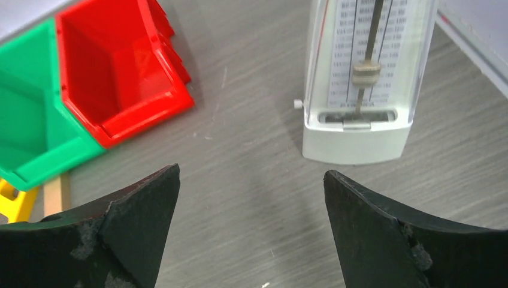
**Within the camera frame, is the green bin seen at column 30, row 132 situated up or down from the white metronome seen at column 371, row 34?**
down

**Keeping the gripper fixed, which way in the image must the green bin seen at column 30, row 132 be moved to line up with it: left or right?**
right

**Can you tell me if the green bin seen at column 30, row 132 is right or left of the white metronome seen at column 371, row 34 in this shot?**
left

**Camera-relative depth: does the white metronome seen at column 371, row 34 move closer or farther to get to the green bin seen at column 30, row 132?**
farther

